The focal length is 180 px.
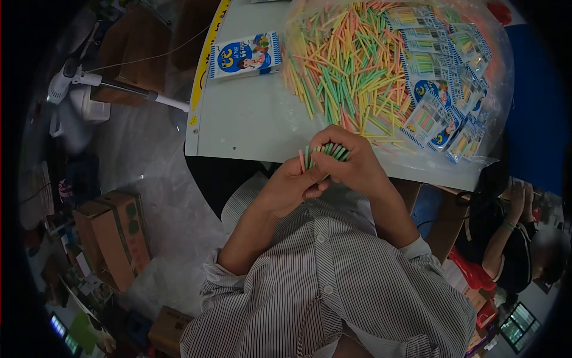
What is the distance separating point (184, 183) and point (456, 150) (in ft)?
4.021

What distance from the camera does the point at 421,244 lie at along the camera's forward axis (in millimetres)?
264

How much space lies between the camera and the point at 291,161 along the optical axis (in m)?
0.230

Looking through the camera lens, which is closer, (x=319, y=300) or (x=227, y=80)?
(x=319, y=300)

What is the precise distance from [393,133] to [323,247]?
218mm

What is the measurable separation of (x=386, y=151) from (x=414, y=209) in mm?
521

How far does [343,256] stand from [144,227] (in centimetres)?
139.4

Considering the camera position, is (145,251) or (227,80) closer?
(227,80)

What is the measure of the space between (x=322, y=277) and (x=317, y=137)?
0.178 metres

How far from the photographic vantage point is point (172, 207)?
0.957m

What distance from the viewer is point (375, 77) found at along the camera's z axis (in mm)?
245

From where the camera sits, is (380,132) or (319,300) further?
(380,132)

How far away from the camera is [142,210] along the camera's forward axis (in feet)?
3.016

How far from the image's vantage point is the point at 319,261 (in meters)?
0.234

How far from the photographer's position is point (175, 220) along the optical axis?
0.976 metres

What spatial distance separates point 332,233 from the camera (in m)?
0.270

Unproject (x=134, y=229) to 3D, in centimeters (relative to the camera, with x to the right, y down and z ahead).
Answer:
(-105.0, 27.5, 79.1)

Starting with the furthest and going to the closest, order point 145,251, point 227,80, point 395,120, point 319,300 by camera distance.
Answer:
point 145,251 > point 395,120 > point 227,80 > point 319,300

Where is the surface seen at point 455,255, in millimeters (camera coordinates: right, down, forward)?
(934, 413, 733)

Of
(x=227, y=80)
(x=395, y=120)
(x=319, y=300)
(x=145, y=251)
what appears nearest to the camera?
(x=319, y=300)

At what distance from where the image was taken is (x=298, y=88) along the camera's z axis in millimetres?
249

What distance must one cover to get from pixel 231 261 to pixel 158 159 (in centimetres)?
99.8

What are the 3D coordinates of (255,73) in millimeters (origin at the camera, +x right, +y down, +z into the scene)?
(-66, -174, 236)
